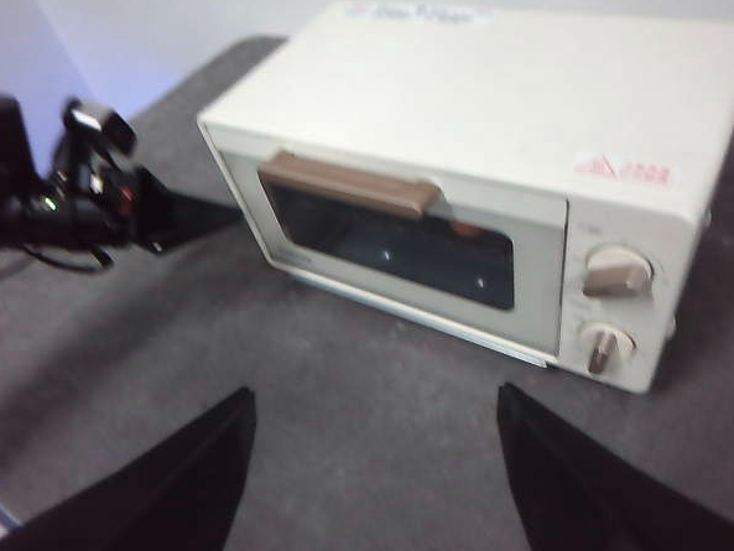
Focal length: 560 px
How much greater is the camera distance to point 47,229 than to point 633,149? A rough figure will do. roughly 120 mm
dist the oven near 464,98 to point 629,176? A rough figure will do. If something is missing from the image, reply can't see it. roughly 130 mm
Find the depth of point 107,412. A rough figure will do. roughly 514 mm
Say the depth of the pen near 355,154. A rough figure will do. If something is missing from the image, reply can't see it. can't see it
